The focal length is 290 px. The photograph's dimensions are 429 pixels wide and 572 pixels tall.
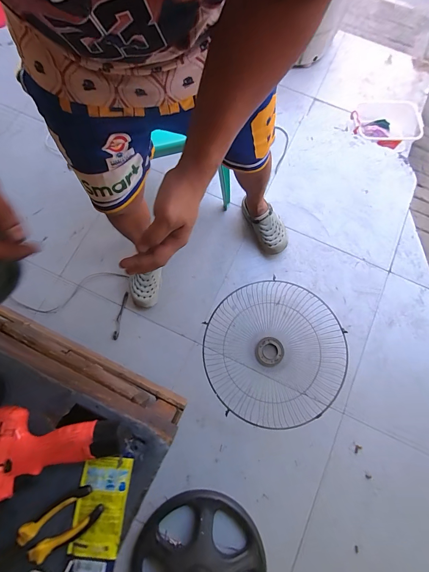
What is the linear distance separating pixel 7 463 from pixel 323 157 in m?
1.589

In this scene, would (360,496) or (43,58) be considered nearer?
(43,58)

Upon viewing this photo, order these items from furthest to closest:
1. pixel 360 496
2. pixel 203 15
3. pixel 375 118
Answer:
1. pixel 375 118
2. pixel 360 496
3. pixel 203 15

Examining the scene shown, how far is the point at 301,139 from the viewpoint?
147.2 centimetres

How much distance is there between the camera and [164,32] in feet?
1.106

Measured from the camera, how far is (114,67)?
0.411m

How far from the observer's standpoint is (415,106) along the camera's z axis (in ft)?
5.677

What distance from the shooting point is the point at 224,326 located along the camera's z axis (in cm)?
113.8

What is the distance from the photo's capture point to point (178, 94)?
48.3cm

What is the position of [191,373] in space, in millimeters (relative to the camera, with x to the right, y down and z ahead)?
(-88, 330, 1105)

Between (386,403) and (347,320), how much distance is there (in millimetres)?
329

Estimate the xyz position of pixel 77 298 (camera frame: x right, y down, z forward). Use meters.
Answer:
(-0.549, 0.048, 1.176)

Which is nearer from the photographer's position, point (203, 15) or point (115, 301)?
point (203, 15)

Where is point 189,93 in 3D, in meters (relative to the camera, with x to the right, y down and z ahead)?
(-0.041, -0.319, 0.488)

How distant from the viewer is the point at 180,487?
1.022 metres

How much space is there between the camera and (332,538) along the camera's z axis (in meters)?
0.985

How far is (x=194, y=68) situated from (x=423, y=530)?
1.485 m

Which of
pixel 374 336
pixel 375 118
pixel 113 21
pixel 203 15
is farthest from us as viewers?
pixel 375 118

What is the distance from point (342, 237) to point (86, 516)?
1.291 m

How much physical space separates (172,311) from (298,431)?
0.650 metres

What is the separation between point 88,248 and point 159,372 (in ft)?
1.974

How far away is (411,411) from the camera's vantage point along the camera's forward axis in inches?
42.84

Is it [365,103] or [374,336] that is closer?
[374,336]
